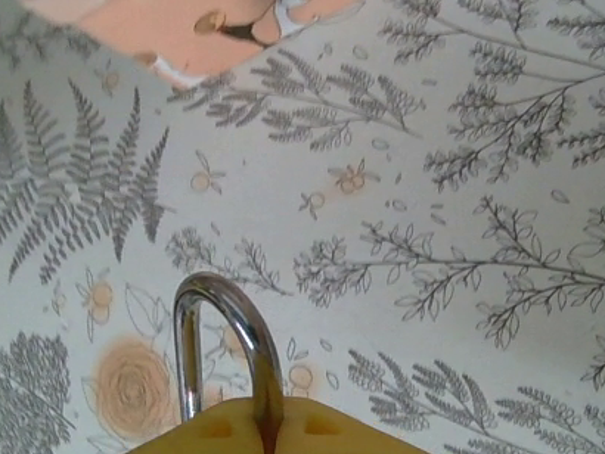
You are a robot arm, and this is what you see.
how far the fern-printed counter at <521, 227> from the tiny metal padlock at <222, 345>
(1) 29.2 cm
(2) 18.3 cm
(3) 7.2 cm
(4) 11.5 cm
4
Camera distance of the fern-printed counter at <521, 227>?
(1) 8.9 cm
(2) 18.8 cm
2
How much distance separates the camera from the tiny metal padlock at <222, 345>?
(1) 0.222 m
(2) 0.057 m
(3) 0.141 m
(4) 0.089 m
1
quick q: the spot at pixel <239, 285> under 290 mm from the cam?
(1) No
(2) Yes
2
